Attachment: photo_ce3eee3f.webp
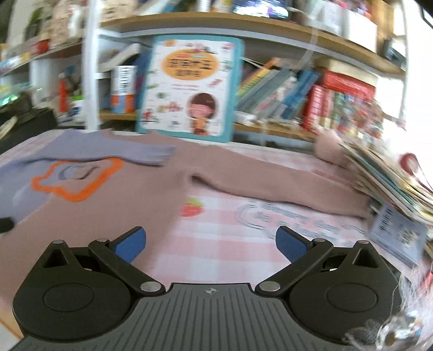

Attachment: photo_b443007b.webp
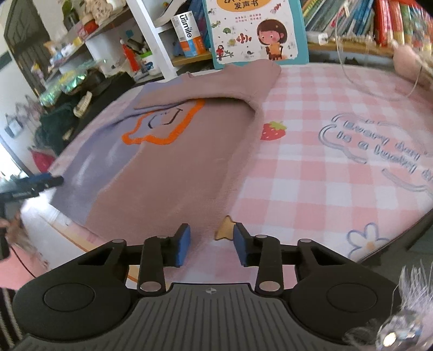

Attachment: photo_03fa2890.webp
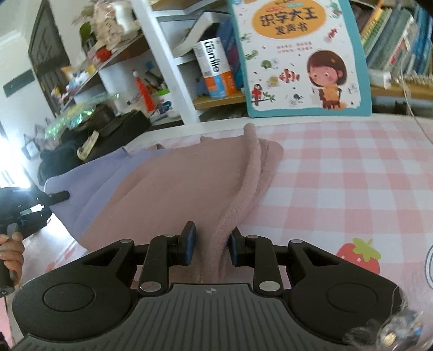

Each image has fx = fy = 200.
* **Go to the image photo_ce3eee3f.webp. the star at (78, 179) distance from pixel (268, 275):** 27.8 cm.
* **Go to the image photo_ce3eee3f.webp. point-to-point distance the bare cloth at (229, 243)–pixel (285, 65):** 50.9 cm.
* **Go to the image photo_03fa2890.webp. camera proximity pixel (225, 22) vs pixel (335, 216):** Pixel (335, 216).
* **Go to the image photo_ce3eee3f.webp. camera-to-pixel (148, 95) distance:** 47.6 cm.
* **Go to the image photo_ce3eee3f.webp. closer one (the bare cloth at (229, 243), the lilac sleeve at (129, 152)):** The bare cloth.
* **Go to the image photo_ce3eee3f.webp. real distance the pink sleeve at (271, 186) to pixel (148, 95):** 38.5 cm.
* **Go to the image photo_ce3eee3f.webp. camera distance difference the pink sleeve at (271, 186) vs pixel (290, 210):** 3.9 cm.
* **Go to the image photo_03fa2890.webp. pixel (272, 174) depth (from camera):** 21.7 cm.
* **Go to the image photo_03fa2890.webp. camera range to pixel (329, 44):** 23.8 cm.
